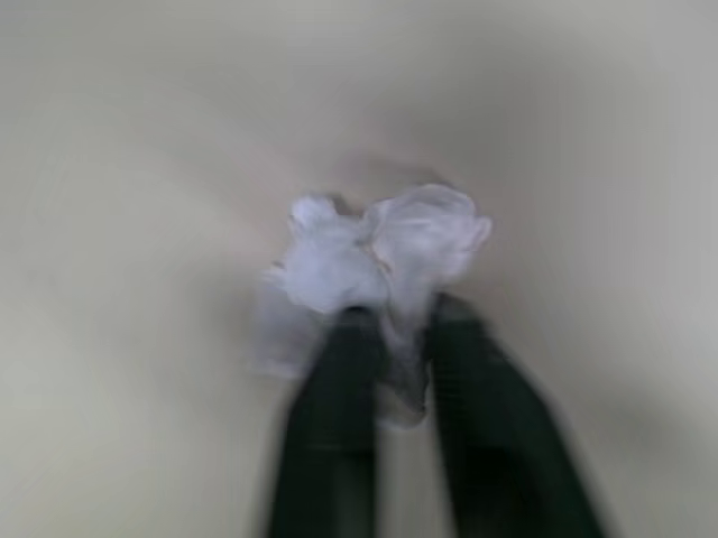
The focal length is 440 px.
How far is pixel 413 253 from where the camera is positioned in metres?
0.09

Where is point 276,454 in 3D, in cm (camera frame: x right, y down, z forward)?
(-1.1, 2.7, 6.3)

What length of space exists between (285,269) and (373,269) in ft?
0.07

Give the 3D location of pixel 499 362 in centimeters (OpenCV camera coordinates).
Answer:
(2.4, 1.5, 7.2)

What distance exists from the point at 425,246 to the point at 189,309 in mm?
57

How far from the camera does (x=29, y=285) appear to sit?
0.354 ft

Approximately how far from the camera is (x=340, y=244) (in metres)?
0.10

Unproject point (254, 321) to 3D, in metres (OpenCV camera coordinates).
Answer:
(-0.023, 0.012, 0.103)

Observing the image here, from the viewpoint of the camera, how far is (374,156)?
0.11 metres

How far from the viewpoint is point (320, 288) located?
94mm

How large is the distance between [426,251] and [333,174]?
0.03 meters

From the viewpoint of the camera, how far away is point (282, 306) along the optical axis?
0.10 meters

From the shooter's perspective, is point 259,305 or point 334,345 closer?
point 334,345

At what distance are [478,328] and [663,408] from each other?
5.6 cm

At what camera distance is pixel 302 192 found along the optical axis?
0.11 metres

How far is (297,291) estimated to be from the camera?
9.6 centimetres

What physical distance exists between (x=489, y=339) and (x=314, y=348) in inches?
1.45

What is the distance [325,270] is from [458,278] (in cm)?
3.3

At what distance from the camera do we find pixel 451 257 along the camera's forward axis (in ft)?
0.31
